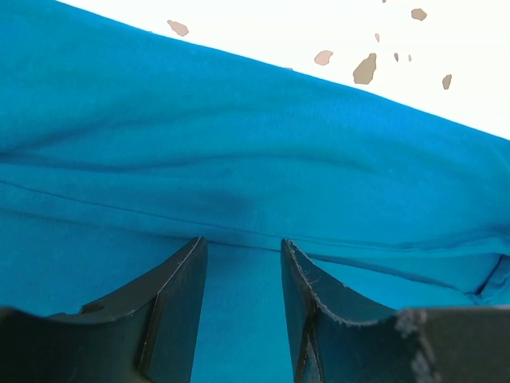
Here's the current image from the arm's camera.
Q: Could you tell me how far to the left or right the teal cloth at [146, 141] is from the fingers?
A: Left: 0.049 metres
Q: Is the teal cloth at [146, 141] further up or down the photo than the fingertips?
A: Up
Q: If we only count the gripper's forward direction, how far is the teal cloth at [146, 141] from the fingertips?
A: 0.044 metres
